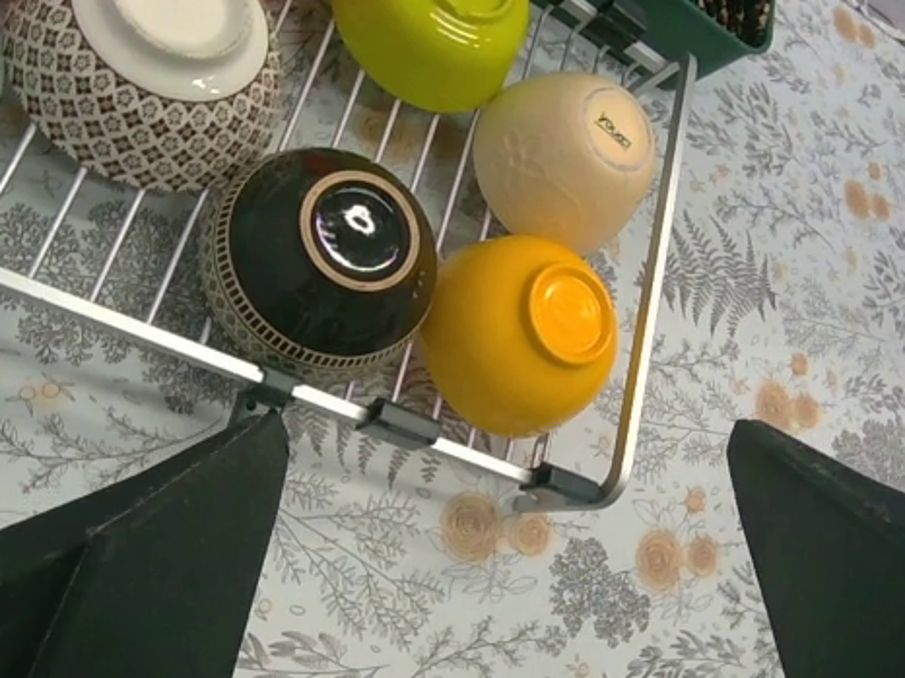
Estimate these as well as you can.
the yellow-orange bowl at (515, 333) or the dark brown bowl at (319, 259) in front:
dark brown bowl
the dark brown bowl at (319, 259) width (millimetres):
99
